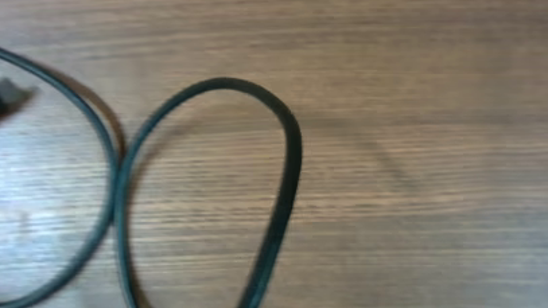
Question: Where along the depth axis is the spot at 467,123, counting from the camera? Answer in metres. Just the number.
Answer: 0.250

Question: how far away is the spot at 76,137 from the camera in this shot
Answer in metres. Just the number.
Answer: 0.251

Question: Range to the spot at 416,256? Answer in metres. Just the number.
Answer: 0.237

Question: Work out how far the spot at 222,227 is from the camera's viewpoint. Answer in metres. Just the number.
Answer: 0.241

